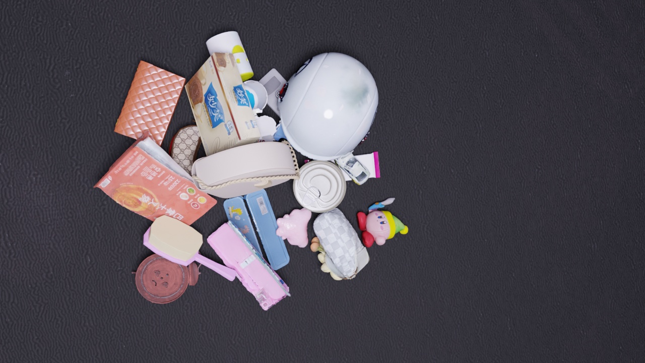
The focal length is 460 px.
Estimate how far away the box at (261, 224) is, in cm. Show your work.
Edge pixels: (247, 194), (275, 270)
Actual size ~ 20.0 cm
Size in pixels = sqrt((275 - 247)**2 + (270 - 194)**2) = 81 px
Distance from the camera = focal length * actual size / size in pixels = 460 * 20.0 / 81 = 113.6 cm
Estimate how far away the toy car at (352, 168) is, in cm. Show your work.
Edge pixels: (341, 156), (366, 181)
Actual size ~ 8.9 cm
Size in pixels = sqrt((366 - 341)**2 + (181 - 156)**2) = 35 px
Distance from the camera = focal length * actual size / size in pixels = 460 * 8.9 / 35 = 117.0 cm
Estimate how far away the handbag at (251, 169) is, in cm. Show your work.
Edge pixels: (196, 183), (294, 153)
Actual size ~ 23.0 cm
Size in pixels = sqrt((294 - 196)**2 + (183 - 153)**2) = 102 px
Distance from the camera = focal length * actual size / size in pixels = 460 * 23.0 / 102 = 103.7 cm
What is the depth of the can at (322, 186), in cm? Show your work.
Edge pixels: (292, 185), (346, 185)
Actual size ~ 13.4 cm
Size in pixels = 346 - 292 = 54 px
Distance from the camera = focal length * actual size / size in pixels = 460 * 13.4 / 54 = 114.1 cm
